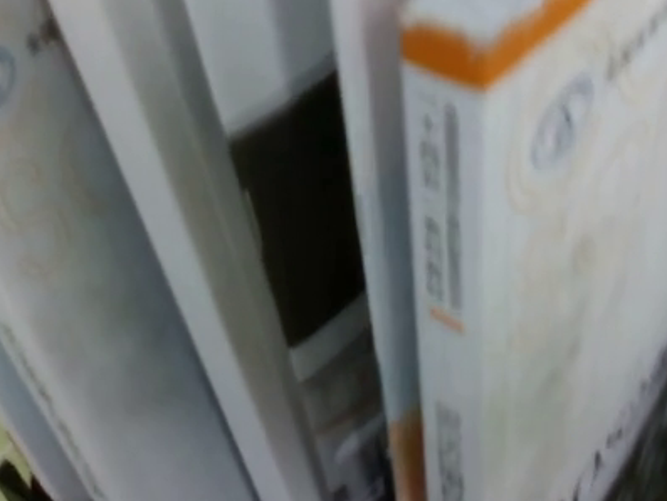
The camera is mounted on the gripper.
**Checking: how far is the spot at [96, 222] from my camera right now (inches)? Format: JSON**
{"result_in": 8.2}

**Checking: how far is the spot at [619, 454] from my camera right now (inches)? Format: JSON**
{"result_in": 9.4}

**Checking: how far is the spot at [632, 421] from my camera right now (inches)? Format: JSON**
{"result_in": 9.3}

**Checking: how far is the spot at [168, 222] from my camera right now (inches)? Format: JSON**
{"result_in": 7.5}

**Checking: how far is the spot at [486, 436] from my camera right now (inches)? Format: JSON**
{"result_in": 6.8}

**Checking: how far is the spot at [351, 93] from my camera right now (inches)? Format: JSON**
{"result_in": 5.4}

